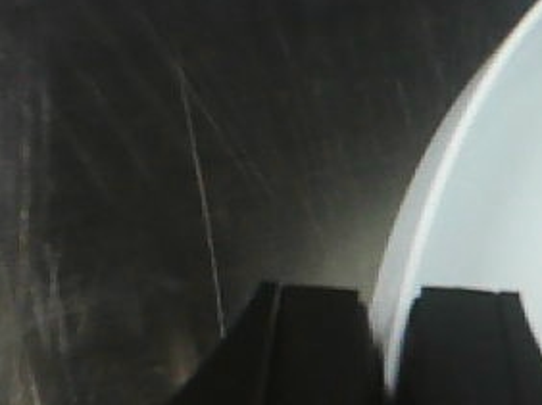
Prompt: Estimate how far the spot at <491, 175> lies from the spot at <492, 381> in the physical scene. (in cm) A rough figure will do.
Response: 5 centimetres.

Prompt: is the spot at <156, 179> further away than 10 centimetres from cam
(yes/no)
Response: Yes.

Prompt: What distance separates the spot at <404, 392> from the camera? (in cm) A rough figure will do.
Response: 9 centimetres.

